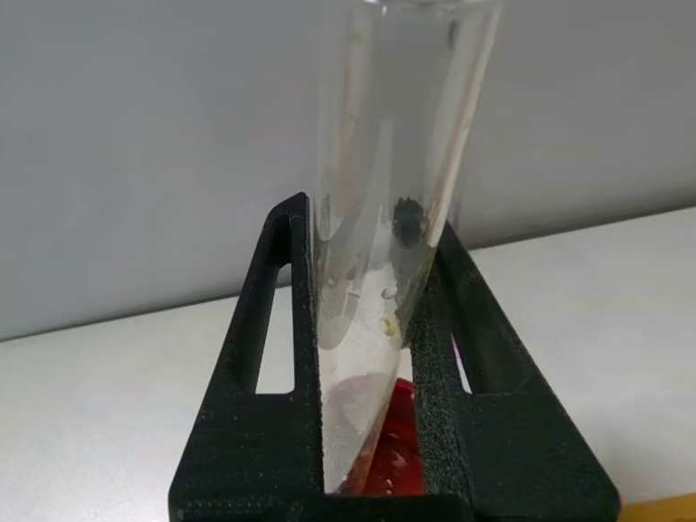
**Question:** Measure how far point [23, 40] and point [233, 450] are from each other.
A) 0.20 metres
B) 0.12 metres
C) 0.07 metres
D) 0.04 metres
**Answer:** A

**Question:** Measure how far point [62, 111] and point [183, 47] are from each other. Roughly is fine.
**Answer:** 0.06 metres.

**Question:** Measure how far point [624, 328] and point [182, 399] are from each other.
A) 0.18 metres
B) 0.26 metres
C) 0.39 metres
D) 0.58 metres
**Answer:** B

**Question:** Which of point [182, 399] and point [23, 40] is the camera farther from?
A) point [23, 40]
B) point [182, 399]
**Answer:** B

